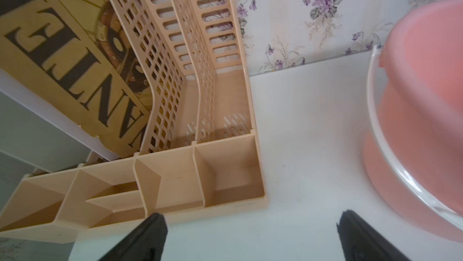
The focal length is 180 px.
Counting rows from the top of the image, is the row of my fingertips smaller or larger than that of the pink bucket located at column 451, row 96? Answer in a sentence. The row number is larger for the fingertips.
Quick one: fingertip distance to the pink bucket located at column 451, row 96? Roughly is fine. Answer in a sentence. The distance from the fingertips to the pink bucket located at column 451, row 96 is 13 in.
